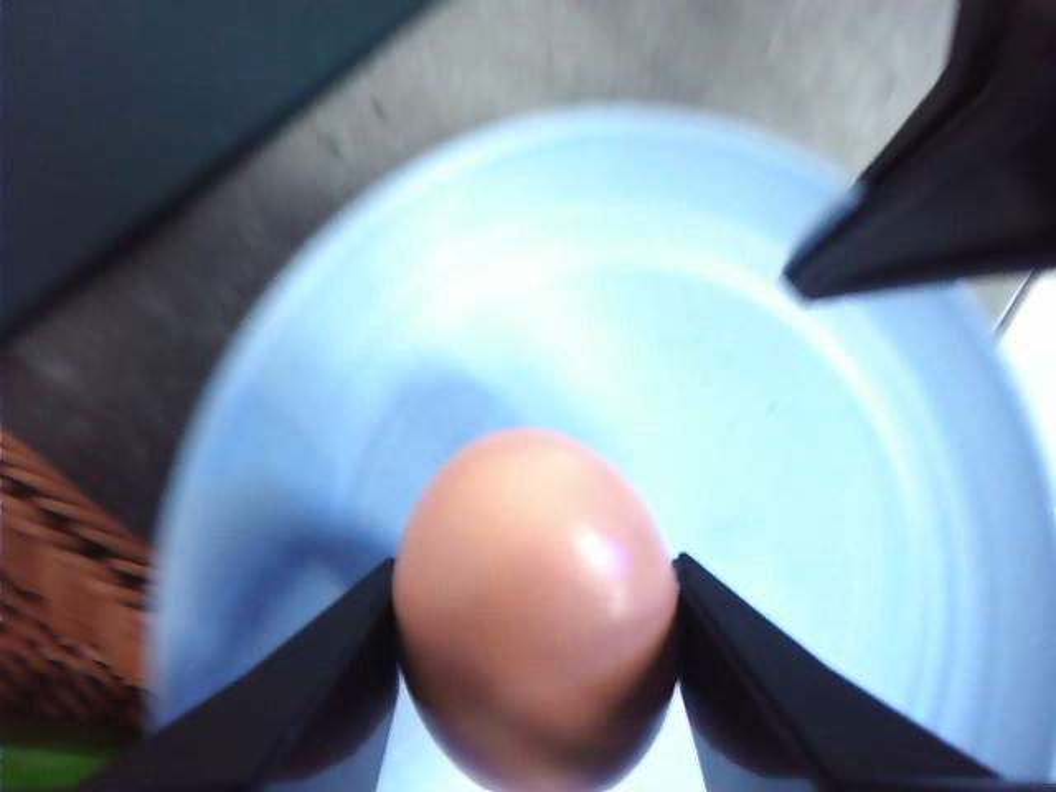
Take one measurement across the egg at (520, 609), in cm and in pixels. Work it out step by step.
Physical span ≈ 3.8 cm
Endpoints: (395, 609), (675, 609)
Span in pixels = 675 − 395 = 280 px
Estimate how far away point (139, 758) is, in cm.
7.1
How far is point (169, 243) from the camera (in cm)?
25.8
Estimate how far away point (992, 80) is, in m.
0.137
